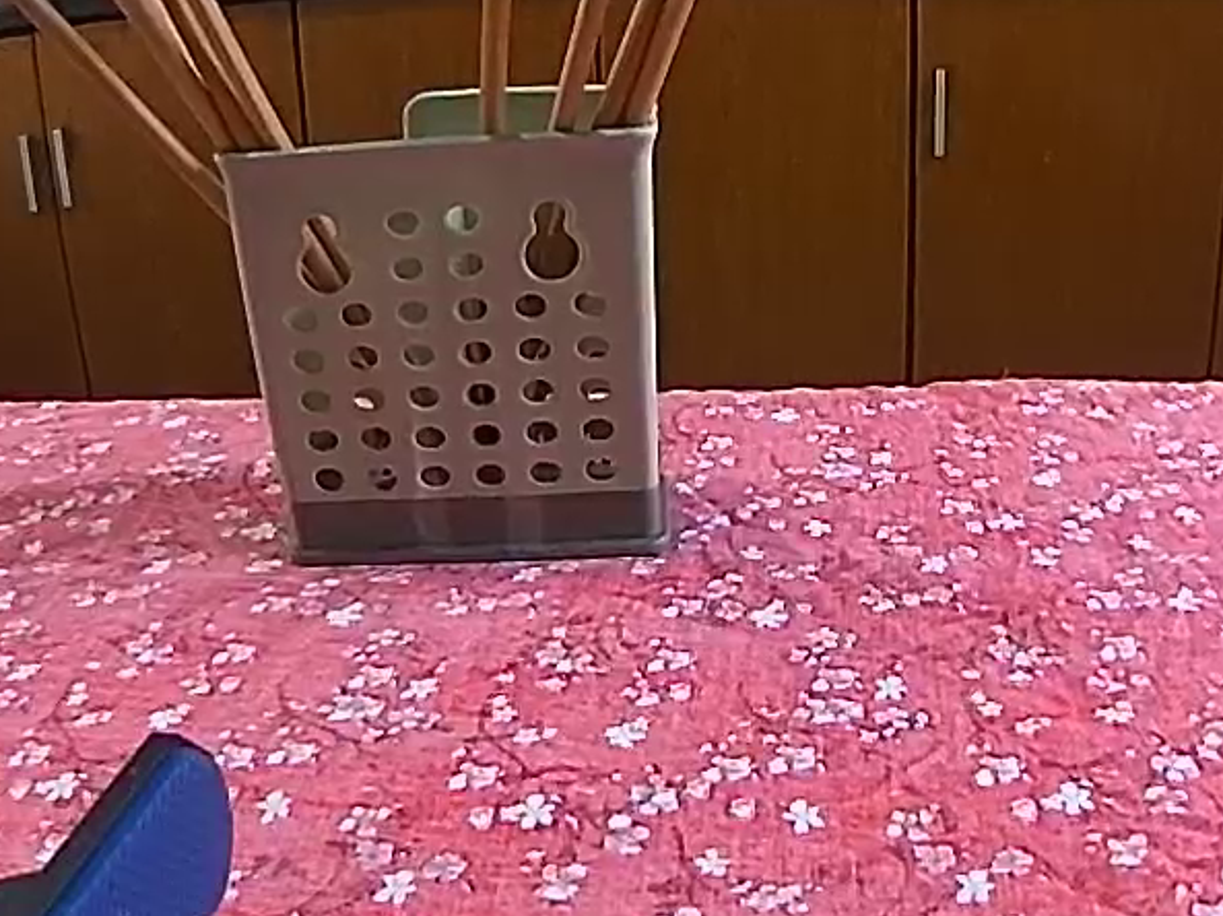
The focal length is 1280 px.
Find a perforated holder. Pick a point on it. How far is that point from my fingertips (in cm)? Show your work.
Where the fingertips would meet: at (771, 723), depth: about 12.9 cm
Perforated holder: at (448, 302), depth: about 38.0 cm
Forward = object depth - fingertip depth = 38.0 - 12.9 = 25.1 cm
Right of the fingertips: about -9.6 cm
Down from the fingertips: about -5.8 cm
Total distance = sqrt(forward^2 + right^2 + down^2) = sqrt(25.1^2 + (-9.6)^2 + (-5.8)^2) = 27.5 cm
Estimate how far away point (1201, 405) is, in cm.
52.5
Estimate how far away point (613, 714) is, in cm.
33.5
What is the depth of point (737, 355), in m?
1.653
